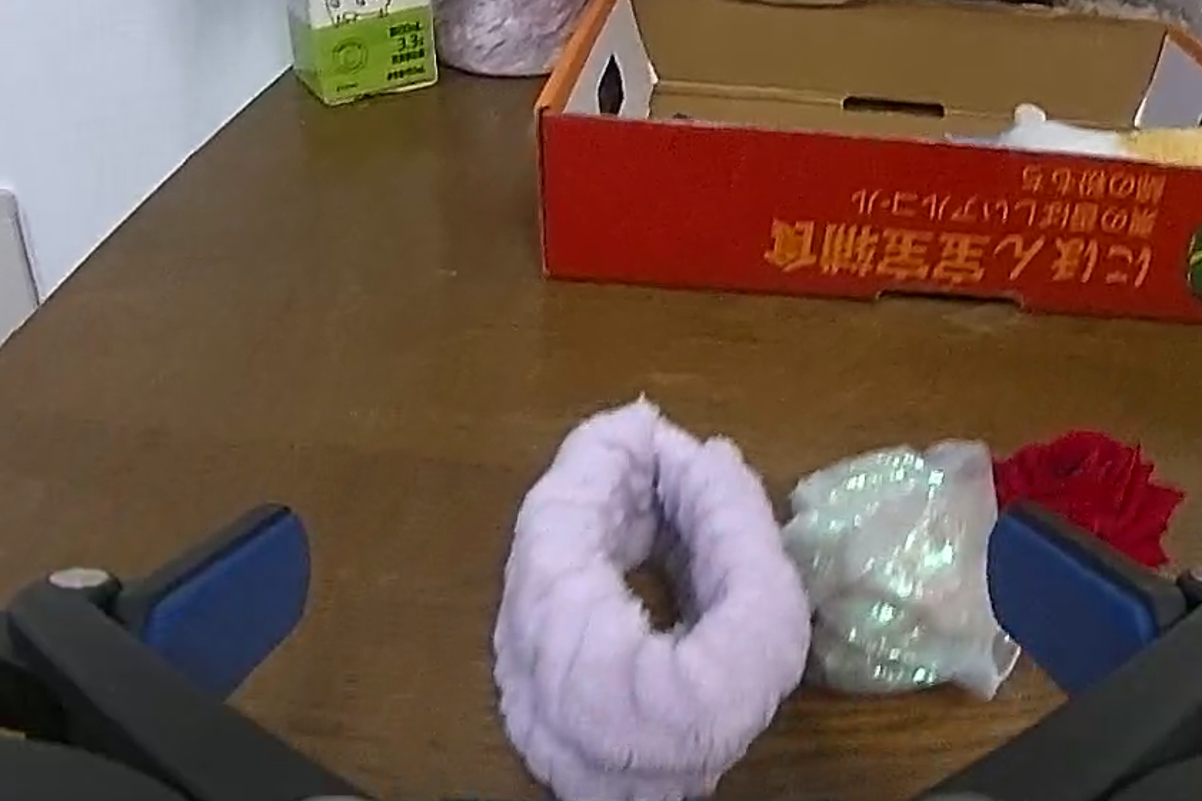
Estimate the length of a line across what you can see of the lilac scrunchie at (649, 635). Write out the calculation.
True span ~ 6.5 cm
Edge pixels: (503, 584), (810, 638)
Span in pixels = sqrt((810 - 503)**2 + (638 - 584)**2) = 312 px
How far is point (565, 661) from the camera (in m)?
0.20
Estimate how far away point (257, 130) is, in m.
0.56
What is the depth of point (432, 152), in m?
0.54
